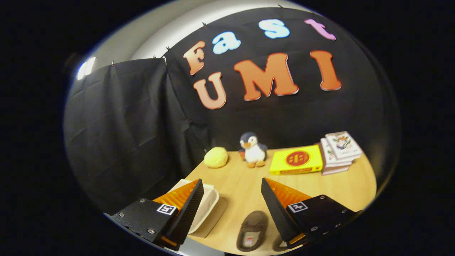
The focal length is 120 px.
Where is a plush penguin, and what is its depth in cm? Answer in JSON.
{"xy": [253, 153], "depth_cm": 61.7}
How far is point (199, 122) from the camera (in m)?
1.215
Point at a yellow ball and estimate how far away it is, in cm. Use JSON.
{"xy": [215, 158], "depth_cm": 70.3}
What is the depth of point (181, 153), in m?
1.188
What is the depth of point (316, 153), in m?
0.451
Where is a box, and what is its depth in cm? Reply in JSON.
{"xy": [299, 160], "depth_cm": 46.5}
